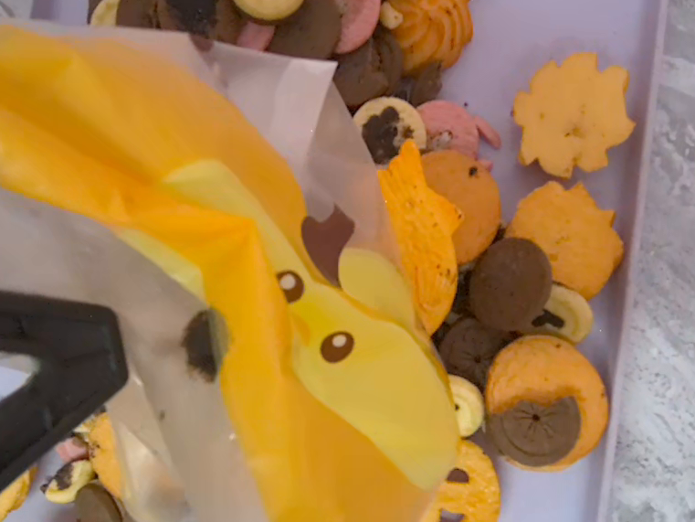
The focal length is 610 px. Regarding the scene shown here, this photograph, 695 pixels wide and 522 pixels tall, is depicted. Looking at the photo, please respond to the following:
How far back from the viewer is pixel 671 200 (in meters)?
0.245

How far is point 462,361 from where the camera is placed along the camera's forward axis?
0.225 metres

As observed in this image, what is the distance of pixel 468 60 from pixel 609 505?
0.171m

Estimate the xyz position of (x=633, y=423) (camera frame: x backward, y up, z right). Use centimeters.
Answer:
(-22.9, -5.7, 10.6)

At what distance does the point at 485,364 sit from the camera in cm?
22.4

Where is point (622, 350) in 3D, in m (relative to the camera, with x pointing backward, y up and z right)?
(-0.221, -0.031, 0.097)

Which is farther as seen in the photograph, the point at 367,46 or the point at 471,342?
the point at 367,46

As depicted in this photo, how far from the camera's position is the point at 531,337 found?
0.222 meters

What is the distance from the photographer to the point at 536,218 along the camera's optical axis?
0.230 meters

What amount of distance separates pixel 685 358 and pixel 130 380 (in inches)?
7.94

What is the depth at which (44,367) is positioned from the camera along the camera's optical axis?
0.351 feet

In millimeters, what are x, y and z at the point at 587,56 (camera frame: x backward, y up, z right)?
(-242, 68, 88)

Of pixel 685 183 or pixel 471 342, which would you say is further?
pixel 685 183

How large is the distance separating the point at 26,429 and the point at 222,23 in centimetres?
17.9

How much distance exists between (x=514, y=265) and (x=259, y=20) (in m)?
0.128

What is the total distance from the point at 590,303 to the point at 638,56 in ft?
0.301

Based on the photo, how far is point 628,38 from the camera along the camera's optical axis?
0.257 meters

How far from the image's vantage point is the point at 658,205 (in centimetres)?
24.6

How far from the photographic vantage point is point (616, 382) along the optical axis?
0.721 ft

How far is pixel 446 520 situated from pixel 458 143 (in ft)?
0.443
